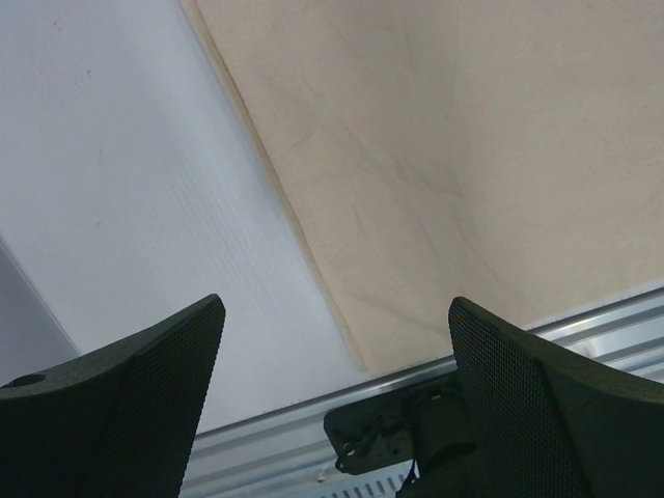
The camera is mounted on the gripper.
Query: From the camera's point of view, which is nearer: the spot at pixel [541, 156] or the spot at pixel [508, 335]?
(1) the spot at pixel [541, 156]
(2) the spot at pixel [508, 335]
Result: 2
Query: How far away does the spot at pixel [115, 214] sit from the point where this was shot?
(1) 11.3 inches
(2) 20.9 inches
Result: 1
Query: Check if the spot at pixel [447, 423] is closer to camera than the spot at pixel [360, 32].
(1) No
(2) Yes
Result: 1
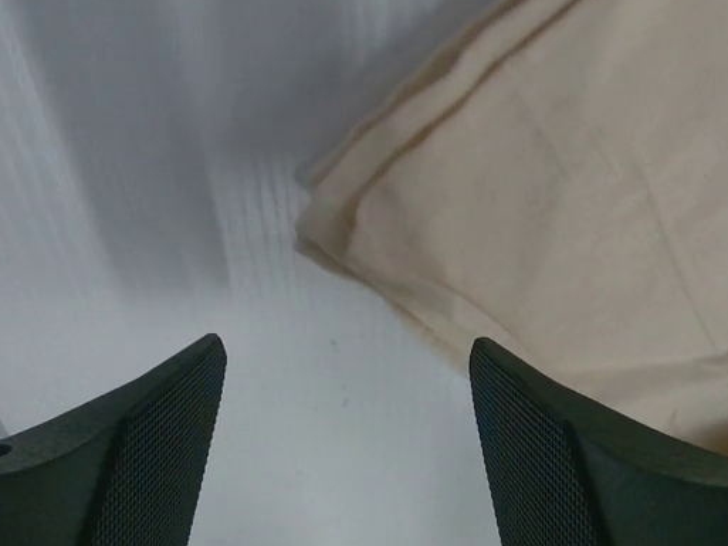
Query: From the camera's point of view, which is nearer: the spot at pixel [432, 51] or the spot at pixel [368, 195]?
(1) the spot at pixel [368, 195]
(2) the spot at pixel [432, 51]
Result: 2
Query: How far away does the spot at pixel [146, 366] sit from the point where this was shot?
(1) 4.1 inches
(2) 12.0 inches
(3) 7.0 inches
(4) 2.4 inches
Result: 3
Query: Check if the spot at pixel [522, 204] is closer to camera than the spot at pixel [310, 484].
(1) No
(2) Yes
Result: 2
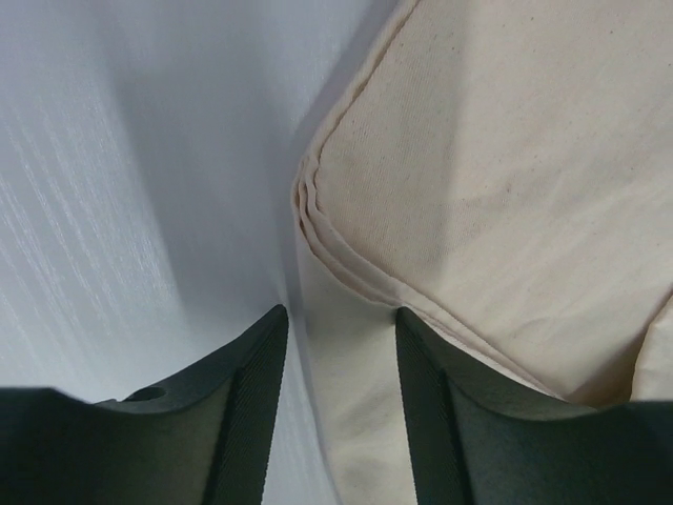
Query: From the camera's point of view, which is nearer: the spot at pixel [561, 484] or the spot at pixel [7, 383]?
(1) the spot at pixel [7, 383]
(2) the spot at pixel [561, 484]
Result: 2
Query: How far away does the spot at pixel [444, 94] sit from the point where this was shot?
(1) 7.0 inches
(2) 4.7 inches
(3) 10.5 inches
(4) 15.5 inches
Result: 2
Query: Check if the spot at pixel [200, 92] is closer to camera than the spot at pixel [99, 325].
(1) Yes
(2) No
Result: 1
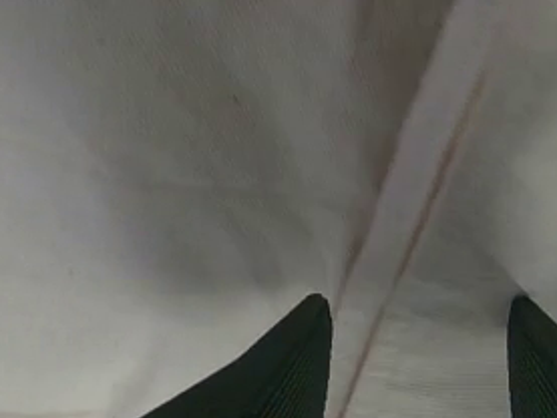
Query: From the camera's point of view, which is nearer: the spot at pixel [423, 316] or the spot at pixel [393, 103]?
(1) the spot at pixel [393, 103]
(2) the spot at pixel [423, 316]
Result: 1
Query: How far away does the spot at pixel [497, 81] sit from the point where this was shot?
(1) 8.3 inches
(2) 5.6 inches
(3) 3.7 inches
(4) 12.4 inches
Result: 2
Query: Check if the spot at pixel [451, 312] is closer to camera than the spot at pixel [7, 127].
(1) Yes
(2) No
Result: 2
